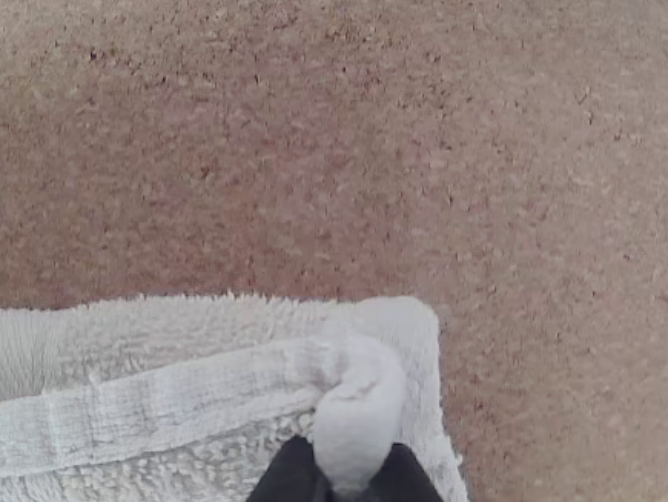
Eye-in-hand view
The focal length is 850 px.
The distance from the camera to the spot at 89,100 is 17cm.
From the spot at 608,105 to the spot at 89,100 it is 11cm.
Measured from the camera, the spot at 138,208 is 17cm away.
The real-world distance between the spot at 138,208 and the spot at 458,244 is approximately 6cm.
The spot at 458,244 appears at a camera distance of 17cm.
